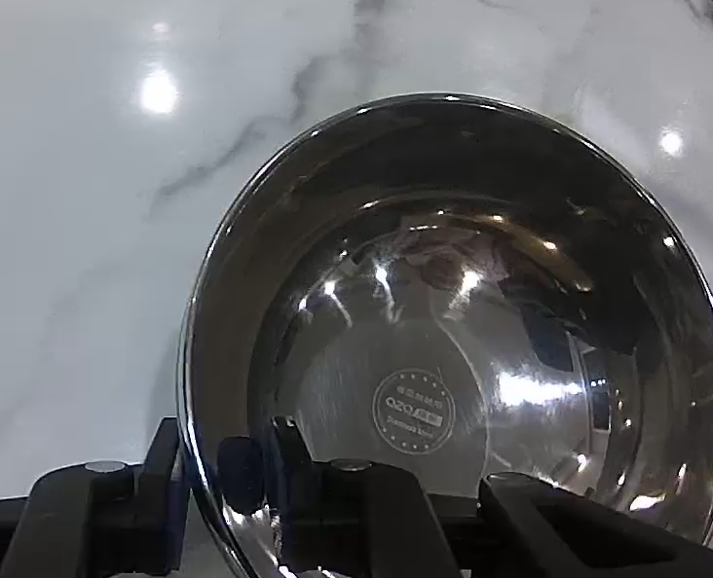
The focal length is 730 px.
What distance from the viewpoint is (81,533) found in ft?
0.26

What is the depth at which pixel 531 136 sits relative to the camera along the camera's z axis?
0.19m

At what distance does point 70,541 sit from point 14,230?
13.6cm

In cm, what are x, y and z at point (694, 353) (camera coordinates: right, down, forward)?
(9.2, 1.8, 18.2)

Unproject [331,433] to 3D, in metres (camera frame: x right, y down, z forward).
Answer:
(-0.006, 0.036, 0.178)

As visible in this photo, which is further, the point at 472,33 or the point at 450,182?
the point at 472,33

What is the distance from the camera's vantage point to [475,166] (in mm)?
191

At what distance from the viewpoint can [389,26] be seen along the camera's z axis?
25.1cm

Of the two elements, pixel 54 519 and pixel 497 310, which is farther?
pixel 497 310

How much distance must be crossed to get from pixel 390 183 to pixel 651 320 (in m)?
0.08

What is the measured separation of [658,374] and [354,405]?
3.36 inches

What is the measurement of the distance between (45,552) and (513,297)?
0.15 meters

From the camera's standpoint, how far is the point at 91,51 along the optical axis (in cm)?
21.3

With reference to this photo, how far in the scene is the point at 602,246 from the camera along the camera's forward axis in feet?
0.65

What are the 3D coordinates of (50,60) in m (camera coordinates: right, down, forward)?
(-0.095, -0.073, 0.207)

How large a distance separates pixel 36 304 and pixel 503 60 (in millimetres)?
187

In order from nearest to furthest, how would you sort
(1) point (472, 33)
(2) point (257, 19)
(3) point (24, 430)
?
(3) point (24, 430), (2) point (257, 19), (1) point (472, 33)

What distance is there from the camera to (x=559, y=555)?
78mm

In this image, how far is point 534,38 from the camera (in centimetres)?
27.3

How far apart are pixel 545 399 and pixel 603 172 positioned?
0.06m

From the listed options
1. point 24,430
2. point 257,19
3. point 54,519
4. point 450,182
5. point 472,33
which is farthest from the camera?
point 472,33

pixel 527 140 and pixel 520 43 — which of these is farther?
pixel 520 43

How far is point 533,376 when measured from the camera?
19.9 centimetres
